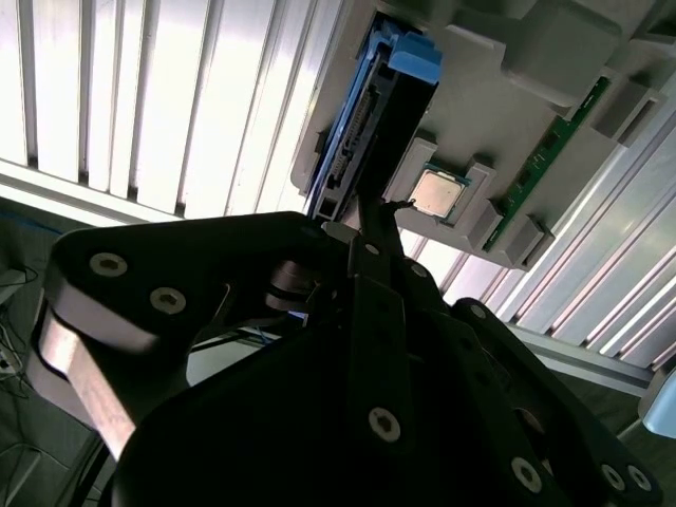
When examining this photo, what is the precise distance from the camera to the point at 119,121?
307 millimetres

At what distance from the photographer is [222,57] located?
0.278 metres

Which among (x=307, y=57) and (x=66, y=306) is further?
(x=307, y=57)

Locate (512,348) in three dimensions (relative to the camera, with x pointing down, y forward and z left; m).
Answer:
(0.026, 0.109, -0.046)

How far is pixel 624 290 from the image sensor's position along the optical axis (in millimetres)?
364

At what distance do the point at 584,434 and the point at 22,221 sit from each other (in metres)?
1.618

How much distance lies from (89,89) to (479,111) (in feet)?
0.897

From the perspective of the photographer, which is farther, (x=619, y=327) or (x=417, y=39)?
(x=619, y=327)

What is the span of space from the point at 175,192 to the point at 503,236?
26.4 centimetres

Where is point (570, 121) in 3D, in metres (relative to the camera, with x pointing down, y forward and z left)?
(-0.082, 0.264, -0.149)

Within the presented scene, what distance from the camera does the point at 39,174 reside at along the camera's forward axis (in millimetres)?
333

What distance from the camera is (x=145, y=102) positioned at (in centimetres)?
29.8

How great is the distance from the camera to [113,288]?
7.1cm

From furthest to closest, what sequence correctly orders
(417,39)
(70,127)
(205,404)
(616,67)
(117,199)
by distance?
(117,199) → (70,127) → (616,67) → (417,39) → (205,404)

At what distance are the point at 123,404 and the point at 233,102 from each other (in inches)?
10.47

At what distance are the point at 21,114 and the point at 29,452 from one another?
7.659 ft

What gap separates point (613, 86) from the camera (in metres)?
0.262

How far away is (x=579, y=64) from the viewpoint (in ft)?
0.453

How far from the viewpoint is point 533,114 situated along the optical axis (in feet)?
0.916

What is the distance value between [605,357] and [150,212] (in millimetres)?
449

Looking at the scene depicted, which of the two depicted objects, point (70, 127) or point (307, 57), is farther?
point (70, 127)

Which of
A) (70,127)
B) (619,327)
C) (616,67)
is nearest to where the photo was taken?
(616,67)

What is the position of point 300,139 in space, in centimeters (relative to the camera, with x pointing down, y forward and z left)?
(-8.1, 30.6, 2.7)
